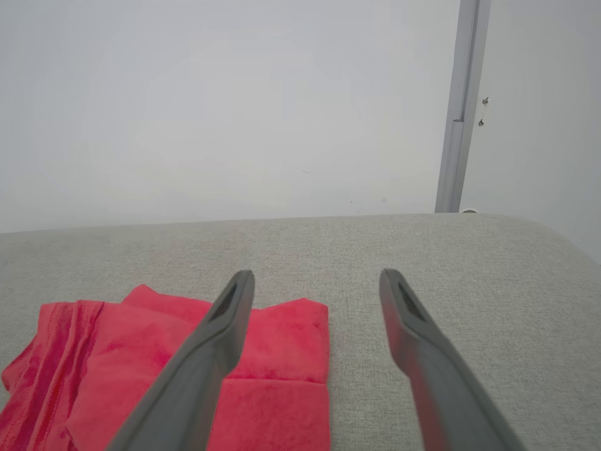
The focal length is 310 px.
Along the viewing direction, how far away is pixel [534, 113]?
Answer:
0.523 meters
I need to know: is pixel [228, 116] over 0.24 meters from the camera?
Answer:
Yes
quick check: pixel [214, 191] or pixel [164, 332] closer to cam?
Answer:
Pixel [164, 332]
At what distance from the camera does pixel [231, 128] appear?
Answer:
0.578 meters
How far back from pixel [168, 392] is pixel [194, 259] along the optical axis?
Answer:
0.303 meters
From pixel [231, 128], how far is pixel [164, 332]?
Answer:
0.446 meters
